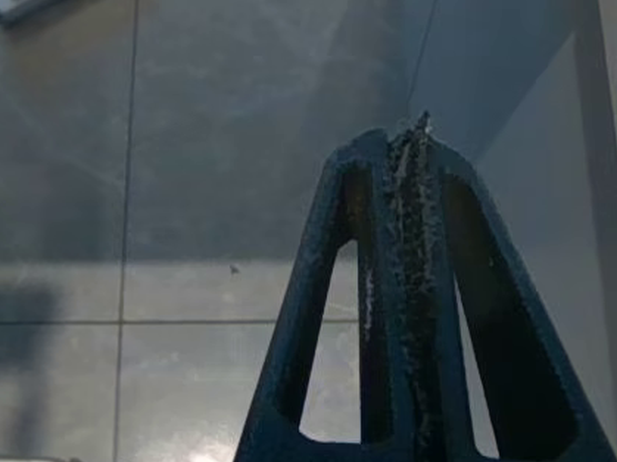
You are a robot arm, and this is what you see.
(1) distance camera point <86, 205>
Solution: About 1157mm.
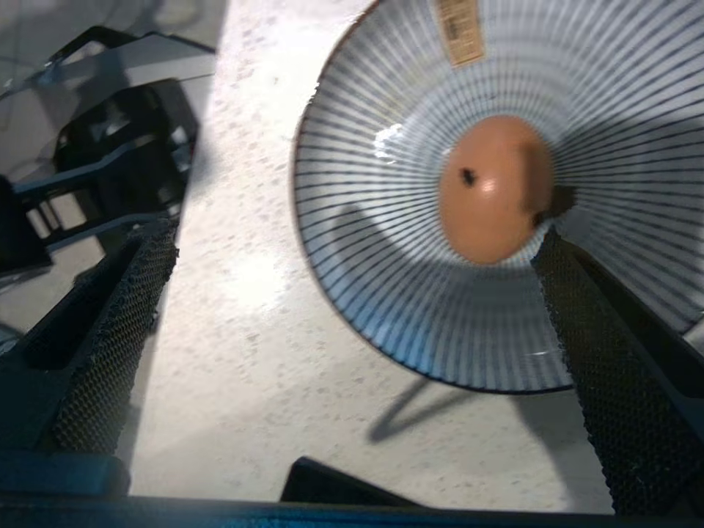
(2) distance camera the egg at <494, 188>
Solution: About 175mm.
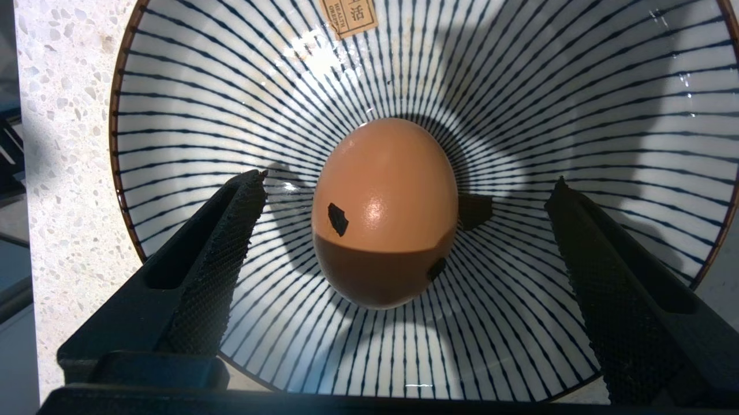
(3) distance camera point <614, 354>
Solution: About 86mm.
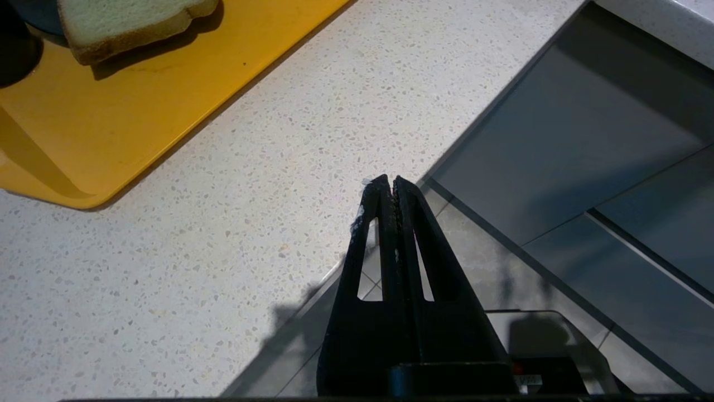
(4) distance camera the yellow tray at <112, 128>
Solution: About 307mm.
